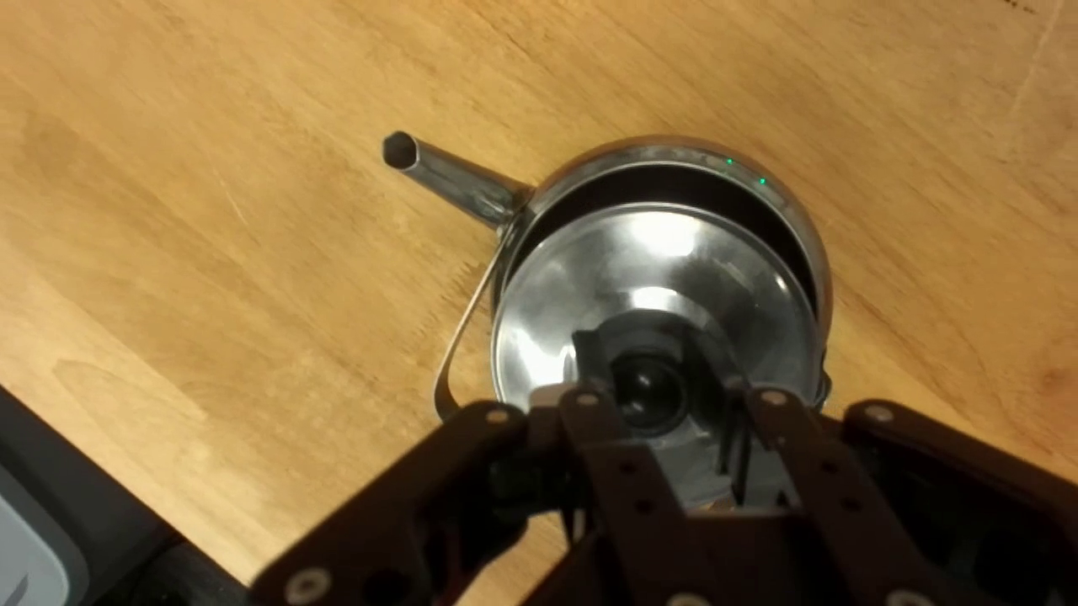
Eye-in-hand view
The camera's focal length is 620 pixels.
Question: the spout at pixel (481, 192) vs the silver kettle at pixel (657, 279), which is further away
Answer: spout

